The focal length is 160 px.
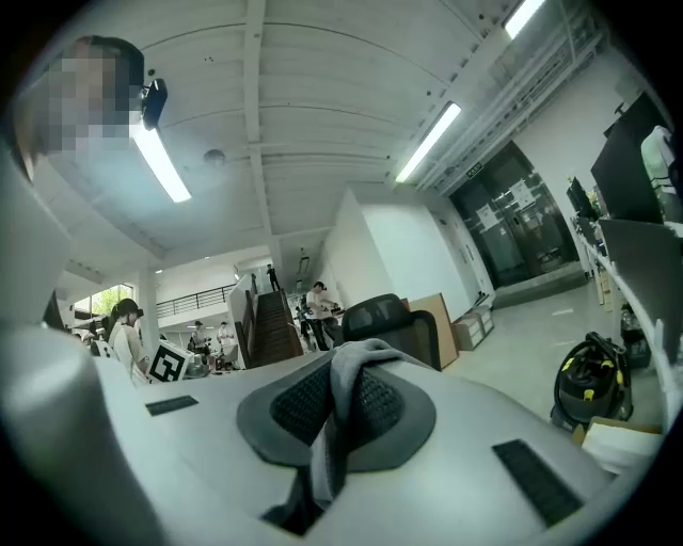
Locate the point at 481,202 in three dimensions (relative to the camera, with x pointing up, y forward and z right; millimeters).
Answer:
(1473, 2607, 3011)

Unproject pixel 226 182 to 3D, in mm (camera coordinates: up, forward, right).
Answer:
(1082, 1584, -1379)

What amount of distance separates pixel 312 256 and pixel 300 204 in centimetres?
237.6

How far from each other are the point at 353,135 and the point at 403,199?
145.9 cm

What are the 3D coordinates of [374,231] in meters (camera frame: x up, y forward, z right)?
(0.547, 2.167, 0.472)

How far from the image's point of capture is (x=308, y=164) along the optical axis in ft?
6.039

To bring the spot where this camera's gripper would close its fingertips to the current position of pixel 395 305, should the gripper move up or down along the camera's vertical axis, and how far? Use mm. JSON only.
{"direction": "down", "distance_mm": 105}

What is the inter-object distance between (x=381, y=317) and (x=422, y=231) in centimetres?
226.5

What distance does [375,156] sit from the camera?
199.9cm

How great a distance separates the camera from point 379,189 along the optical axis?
2.525 metres

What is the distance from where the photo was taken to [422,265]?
2.219 m

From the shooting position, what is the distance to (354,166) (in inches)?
82.86

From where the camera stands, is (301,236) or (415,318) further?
(301,236)

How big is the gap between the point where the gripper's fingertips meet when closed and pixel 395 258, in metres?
2.160

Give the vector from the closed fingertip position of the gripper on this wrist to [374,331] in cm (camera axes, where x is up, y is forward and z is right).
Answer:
(-23.2, 62.6, 17.0)

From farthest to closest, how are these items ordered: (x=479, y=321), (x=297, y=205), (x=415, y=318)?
1. (x=297, y=205)
2. (x=479, y=321)
3. (x=415, y=318)

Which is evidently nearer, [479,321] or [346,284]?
[479,321]

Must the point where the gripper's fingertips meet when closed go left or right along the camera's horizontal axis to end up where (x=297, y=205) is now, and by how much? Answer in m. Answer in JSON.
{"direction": "left", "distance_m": 0.702}

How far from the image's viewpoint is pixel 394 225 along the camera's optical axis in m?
2.323

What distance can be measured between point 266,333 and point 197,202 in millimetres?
4746

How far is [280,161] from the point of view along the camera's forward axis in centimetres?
164.3

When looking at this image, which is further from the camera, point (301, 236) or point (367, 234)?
point (301, 236)

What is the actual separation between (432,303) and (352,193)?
1934mm

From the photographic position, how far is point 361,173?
7.435 ft

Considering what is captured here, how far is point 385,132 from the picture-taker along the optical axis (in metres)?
1.635

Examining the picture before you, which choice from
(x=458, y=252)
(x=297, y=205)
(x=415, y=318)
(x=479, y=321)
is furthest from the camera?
(x=458, y=252)

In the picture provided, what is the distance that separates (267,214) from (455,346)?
323.3cm
